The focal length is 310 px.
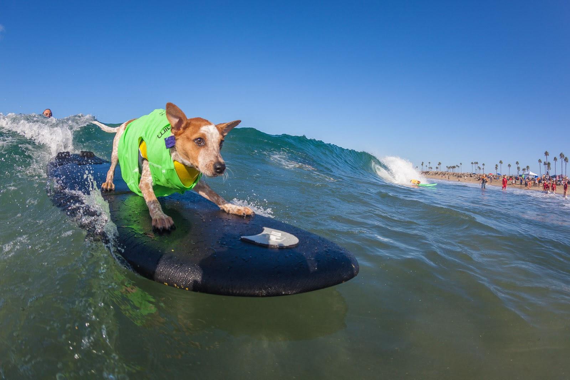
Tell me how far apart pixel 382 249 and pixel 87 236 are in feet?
11.2

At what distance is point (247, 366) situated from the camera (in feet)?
6.13

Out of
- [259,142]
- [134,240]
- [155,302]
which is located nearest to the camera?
[155,302]

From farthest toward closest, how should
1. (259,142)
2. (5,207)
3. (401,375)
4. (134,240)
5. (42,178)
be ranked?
(259,142)
(42,178)
(5,207)
(134,240)
(401,375)

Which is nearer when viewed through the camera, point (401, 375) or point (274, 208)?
point (401, 375)

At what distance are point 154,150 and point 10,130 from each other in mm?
13054

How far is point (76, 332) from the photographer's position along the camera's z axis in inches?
75.2

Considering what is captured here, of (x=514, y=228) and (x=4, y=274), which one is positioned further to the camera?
(x=514, y=228)

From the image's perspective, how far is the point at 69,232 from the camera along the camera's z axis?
331 cm

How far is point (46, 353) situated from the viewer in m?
1.75

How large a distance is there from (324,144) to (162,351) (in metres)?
22.9

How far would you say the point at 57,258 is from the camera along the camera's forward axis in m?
2.79

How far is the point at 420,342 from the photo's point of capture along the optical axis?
223 cm

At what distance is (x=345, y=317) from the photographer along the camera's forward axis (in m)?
2.45

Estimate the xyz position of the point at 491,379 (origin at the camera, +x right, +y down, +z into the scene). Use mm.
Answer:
(1261, 1157, 1911)

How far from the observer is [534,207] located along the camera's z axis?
11.8m

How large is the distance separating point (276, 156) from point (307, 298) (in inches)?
496

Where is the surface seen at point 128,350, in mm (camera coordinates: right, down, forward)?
(-922, 948, 1843)

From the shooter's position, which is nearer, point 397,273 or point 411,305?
point 411,305

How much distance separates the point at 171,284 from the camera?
2463 mm

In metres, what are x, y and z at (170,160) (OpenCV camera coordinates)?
(-1.20, -0.31, 3.29)

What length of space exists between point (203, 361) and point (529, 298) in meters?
3.14

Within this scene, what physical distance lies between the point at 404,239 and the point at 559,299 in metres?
1.94
